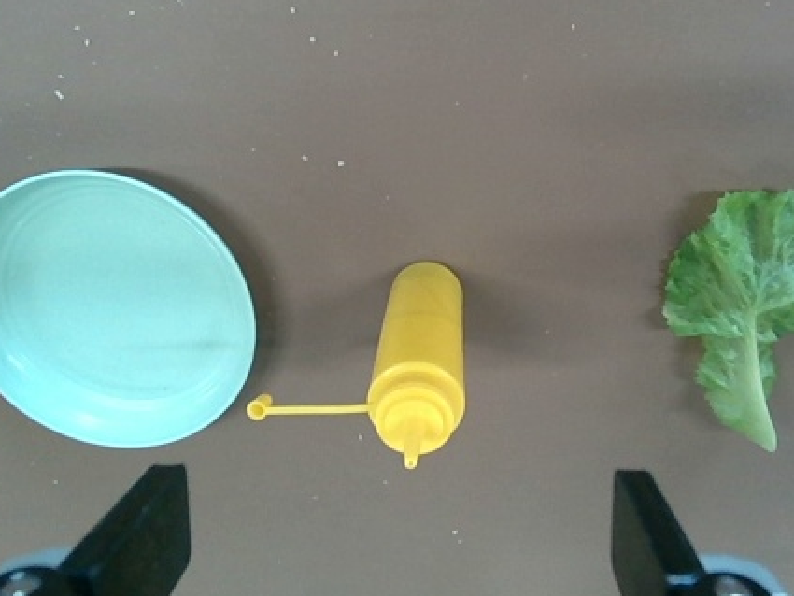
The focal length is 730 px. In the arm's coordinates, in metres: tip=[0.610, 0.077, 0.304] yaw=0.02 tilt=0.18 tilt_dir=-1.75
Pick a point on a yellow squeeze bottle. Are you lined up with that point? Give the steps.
Yellow squeeze bottle: at (415, 406)
Going straight down, the gripper lands at: (449, 178)
Gap right in the picture: about -0.012 m
Gap up in the picture: about -0.074 m
Picture right, in the arm's axes = (cos(yaw), sin(yaw)) = (cos(0.02), sin(0.02)) = (1.000, 0.020)
Picture up, in the arm's axes = (-sin(yaw), cos(yaw)) = (-0.020, 1.000)
Move = gap right * picture right + gap up * picture up = -0.012 * (1.000, 0.020) + (-0.074) * (-0.020, 1.000) = (-0.011, -0.074) m
Target = tip + move = (0.610, 0.077) + (-0.011, -0.074) = (0.599, 0.003) m
Length of the move = sqrt((-0.011)^2 + (-0.074)^2) = 0.075 m
Lined up (within 0.02 m)? 0.075 >= 0.02, so no
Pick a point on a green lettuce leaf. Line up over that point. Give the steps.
Green lettuce leaf: at (772, 262)
Going straight down, the gripper lands at: (449, 178)
Gap right in the picture: about 0.201 m
Gap up in the picture: about -0.051 m
Picture right, in the arm's axes = (cos(yaw), sin(yaw)) = (cos(0.02), sin(0.02)) = (1.000, 0.020)
Picture up, in the arm's axes = (-sin(yaw), cos(yaw)) = (-0.020, 1.000)
Move = gap right * picture right + gap up * picture up = 0.201 * (1.000, 0.020) + (-0.051) * (-0.020, 1.000) = (0.202, -0.047) m
Target = tip + move = (0.610, 0.077) + (0.202, -0.047) = (0.812, 0.030) m
Length of the move = sqrt(0.202^2 + (-0.047)^2) = 0.207 m
Lined up to begin with (within 0.02 m)? 0.207 >= 0.02, so no
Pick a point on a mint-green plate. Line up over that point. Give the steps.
Mint-green plate: at (103, 309)
Going straight down, the gripper lands at: (449, 178)
Gap right in the picture: about -0.235 m
Gap up in the picture: about -0.089 m
Picture right, in the arm's axes = (cos(yaw), sin(yaw)) = (cos(0.02), sin(0.02)) = (1.000, 0.020)
Picture up, in the arm's axes = (-sin(yaw), cos(yaw)) = (-0.020, 1.000)
Move = gap right * picture right + gap up * picture up = -0.235 * (1.000, 0.020) + (-0.089) * (-0.020, 1.000) = (-0.233, -0.094) m
Target = tip + move = (0.610, 0.077) + (-0.233, -0.094) = (0.377, -0.017) m
Length of the move = sqrt((-0.233)^2 + (-0.094)^2) = 0.251 m
Lined up to begin with (within 0.02 m)? 0.251 >= 0.02, so no
